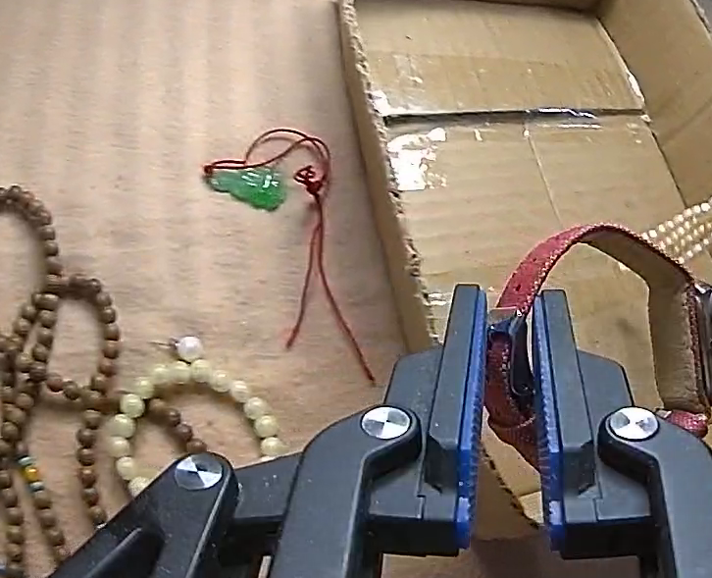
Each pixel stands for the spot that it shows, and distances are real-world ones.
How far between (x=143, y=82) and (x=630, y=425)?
0.790 ft

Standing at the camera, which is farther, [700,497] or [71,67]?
[71,67]

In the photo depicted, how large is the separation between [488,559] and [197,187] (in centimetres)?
17.8

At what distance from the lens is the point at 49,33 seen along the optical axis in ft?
0.811

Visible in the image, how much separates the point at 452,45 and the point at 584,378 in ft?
0.741

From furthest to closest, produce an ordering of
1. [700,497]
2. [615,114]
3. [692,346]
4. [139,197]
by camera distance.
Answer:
[615,114], [139,197], [692,346], [700,497]

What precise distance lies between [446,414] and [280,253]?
153mm

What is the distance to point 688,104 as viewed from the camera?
10.19 inches

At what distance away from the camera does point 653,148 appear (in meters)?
0.281

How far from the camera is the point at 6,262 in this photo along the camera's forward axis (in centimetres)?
21.1

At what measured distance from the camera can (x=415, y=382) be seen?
0.330 ft

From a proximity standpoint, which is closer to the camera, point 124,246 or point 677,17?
point 124,246

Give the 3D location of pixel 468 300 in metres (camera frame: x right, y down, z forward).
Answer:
(0.022, 0.002, 0.118)

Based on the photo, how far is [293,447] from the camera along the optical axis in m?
0.209

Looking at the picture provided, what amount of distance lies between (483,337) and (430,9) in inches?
9.14

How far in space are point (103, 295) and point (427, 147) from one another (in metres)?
0.148

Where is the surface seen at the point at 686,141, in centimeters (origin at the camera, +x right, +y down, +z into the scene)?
(16.5, -7.1, 26.5)

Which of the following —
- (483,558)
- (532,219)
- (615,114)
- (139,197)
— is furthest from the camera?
(615,114)

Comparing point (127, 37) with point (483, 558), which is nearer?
point (483, 558)

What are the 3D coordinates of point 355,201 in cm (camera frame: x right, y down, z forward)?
(0.0, -3.5, 24.6)

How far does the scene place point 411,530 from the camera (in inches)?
3.00

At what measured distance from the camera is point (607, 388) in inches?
3.65

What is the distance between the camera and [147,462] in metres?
0.199
